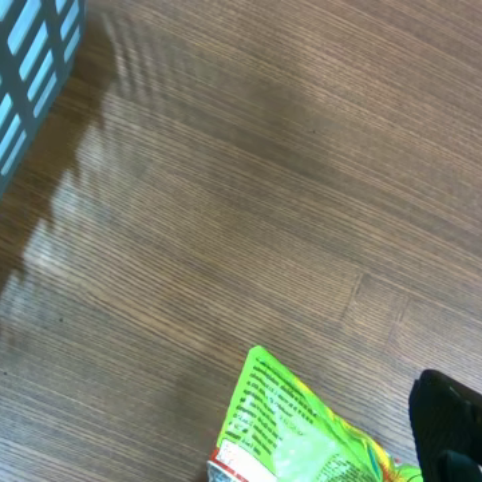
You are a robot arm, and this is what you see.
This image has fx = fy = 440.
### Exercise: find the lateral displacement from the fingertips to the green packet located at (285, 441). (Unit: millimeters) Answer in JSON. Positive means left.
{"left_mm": -52}

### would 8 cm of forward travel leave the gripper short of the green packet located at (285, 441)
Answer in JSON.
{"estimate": true}

